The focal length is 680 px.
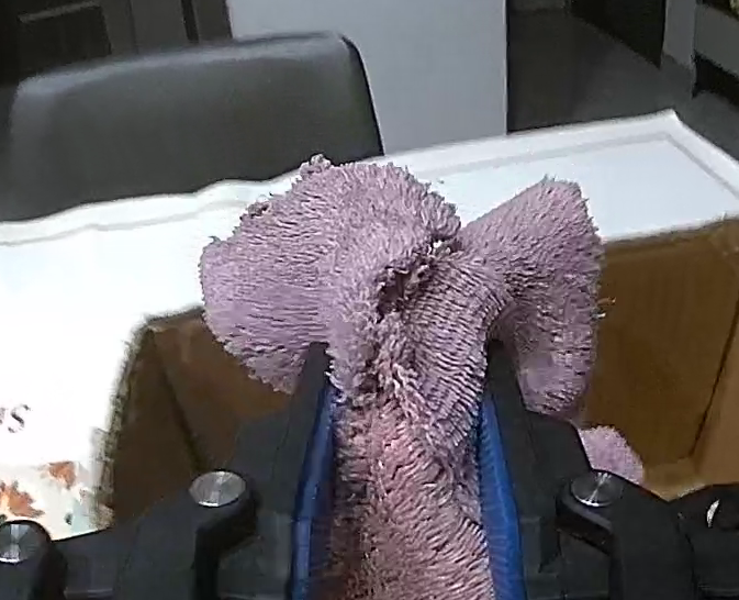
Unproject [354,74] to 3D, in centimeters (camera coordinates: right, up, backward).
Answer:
(-1.5, 20.2, -58.6)

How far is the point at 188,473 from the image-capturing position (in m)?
0.231

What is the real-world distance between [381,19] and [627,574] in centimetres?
136.7

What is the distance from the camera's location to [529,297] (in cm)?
12.0

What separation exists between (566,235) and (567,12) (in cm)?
358.8

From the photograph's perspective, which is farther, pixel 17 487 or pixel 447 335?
pixel 17 487

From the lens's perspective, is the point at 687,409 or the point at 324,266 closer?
the point at 324,266

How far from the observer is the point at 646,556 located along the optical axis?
64 mm

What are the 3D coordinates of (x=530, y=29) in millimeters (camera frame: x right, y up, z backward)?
(796, 1320, -3071)

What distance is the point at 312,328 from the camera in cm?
10.8

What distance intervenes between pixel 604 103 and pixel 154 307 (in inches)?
88.32

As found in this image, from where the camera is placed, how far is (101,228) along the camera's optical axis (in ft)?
1.797

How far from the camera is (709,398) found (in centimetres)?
27.9

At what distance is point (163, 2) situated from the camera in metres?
1.314

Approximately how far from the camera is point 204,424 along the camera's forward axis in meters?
0.239

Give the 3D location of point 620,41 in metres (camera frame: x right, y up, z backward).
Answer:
(1.194, 1.199, -2.871)

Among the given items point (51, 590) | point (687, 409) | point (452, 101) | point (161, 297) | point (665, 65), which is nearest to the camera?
point (51, 590)

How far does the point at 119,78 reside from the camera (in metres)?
0.581

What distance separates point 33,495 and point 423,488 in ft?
1.041

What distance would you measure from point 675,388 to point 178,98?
0.495 metres

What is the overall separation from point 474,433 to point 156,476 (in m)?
0.129

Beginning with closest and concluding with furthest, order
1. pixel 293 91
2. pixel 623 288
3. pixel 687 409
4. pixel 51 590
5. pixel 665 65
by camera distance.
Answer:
pixel 51 590
pixel 623 288
pixel 687 409
pixel 293 91
pixel 665 65

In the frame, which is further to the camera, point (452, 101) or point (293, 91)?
point (452, 101)
